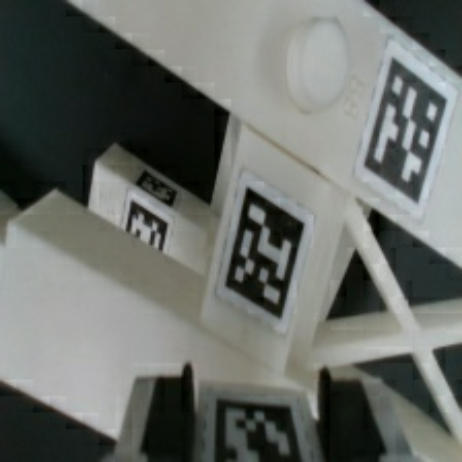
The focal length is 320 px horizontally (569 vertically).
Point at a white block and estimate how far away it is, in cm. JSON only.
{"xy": [166, 215], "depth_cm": 17.8}
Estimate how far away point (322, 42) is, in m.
0.08
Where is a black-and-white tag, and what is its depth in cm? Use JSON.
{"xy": [411, 110], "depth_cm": 10.4}
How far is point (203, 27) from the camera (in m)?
0.09
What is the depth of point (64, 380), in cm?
10.8
